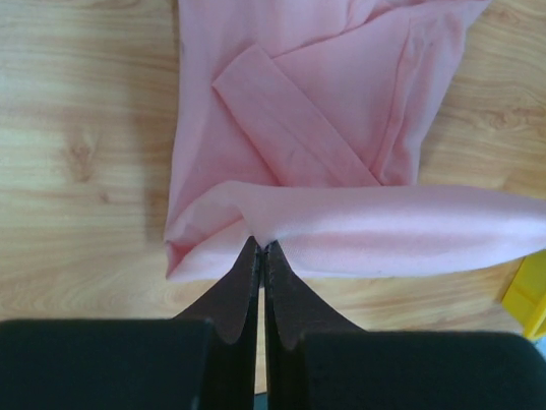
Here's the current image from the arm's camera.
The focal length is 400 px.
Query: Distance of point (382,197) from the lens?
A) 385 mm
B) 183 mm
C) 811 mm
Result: B)
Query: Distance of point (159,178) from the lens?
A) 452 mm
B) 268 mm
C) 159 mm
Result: B)
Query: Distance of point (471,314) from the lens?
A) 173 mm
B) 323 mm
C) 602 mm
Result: C)
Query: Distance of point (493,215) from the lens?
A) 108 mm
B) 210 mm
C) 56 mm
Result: B)
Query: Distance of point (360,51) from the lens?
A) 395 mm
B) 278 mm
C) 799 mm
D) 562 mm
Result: B)
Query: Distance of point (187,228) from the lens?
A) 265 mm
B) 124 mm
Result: A)
